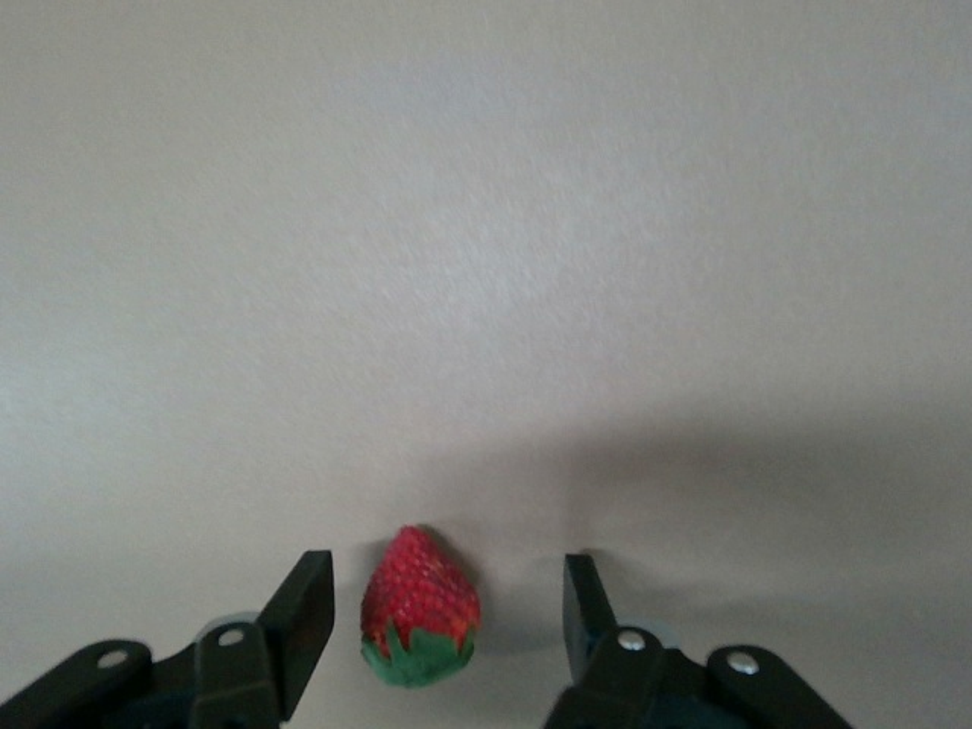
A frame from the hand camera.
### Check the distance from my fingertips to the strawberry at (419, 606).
approximately 2.4 cm

